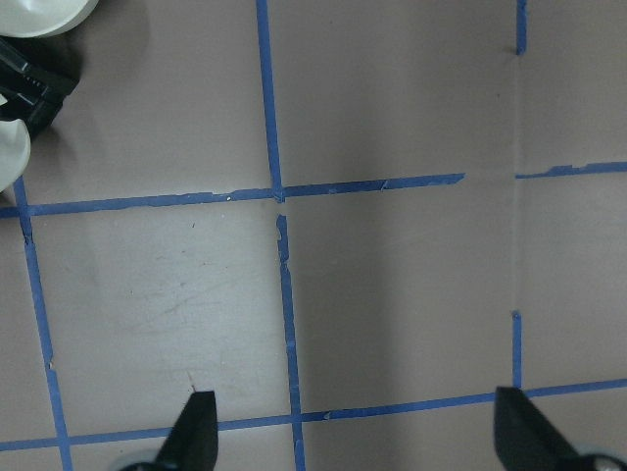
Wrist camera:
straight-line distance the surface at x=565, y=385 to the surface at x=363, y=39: 42.2 centimeters
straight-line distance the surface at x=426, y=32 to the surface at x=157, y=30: 24.8 centimeters
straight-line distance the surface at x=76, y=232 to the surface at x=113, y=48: 17.3 centimeters
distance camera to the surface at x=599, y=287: 48.0 centimeters
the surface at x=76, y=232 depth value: 43.4 centimeters
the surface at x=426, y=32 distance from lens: 42.6 centimeters
